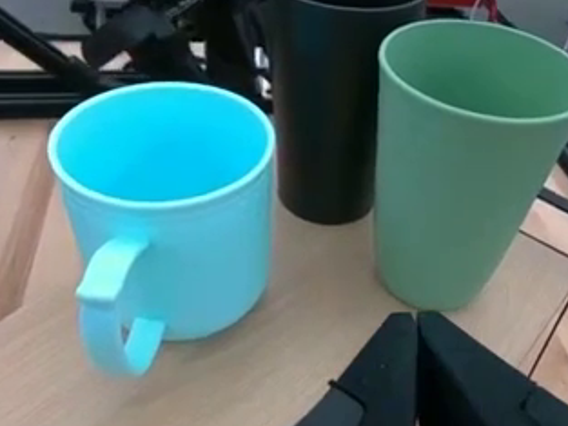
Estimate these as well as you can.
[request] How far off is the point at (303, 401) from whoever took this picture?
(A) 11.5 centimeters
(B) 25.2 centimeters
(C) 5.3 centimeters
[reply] B
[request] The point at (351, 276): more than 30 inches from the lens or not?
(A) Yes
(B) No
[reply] B
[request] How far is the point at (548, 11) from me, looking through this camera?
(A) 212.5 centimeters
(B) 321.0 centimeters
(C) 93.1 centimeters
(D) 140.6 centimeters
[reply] B
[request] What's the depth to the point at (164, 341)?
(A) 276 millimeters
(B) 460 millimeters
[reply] A
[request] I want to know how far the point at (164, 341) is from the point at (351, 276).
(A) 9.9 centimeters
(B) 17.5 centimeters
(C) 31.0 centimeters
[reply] A
